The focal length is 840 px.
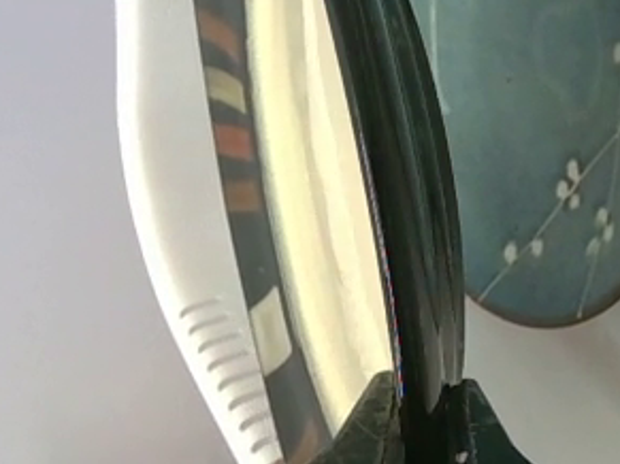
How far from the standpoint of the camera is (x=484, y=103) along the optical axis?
1.110 ft

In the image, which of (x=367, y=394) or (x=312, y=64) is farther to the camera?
(x=312, y=64)

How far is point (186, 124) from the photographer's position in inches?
15.07

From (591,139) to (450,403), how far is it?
18.7 centimetres

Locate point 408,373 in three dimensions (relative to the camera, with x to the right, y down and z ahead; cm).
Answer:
(1.4, 2.0, 11.6)

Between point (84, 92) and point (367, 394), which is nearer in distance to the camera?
point (367, 394)

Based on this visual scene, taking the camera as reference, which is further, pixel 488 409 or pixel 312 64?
pixel 312 64

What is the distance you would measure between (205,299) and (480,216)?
0.12m

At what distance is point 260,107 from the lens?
24.9 cm

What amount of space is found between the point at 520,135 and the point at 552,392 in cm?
10.1

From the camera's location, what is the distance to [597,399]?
0.31 m

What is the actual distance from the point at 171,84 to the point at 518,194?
0.511 ft

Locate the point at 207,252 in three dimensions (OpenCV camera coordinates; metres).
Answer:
(-0.044, 0.009, 0.382)

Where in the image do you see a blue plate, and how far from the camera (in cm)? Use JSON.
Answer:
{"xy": [559, 45], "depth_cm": 29.2}

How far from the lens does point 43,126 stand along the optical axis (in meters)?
0.52

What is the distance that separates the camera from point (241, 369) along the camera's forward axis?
13.22 inches

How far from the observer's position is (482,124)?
0.34 metres

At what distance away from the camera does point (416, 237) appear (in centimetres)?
11.3
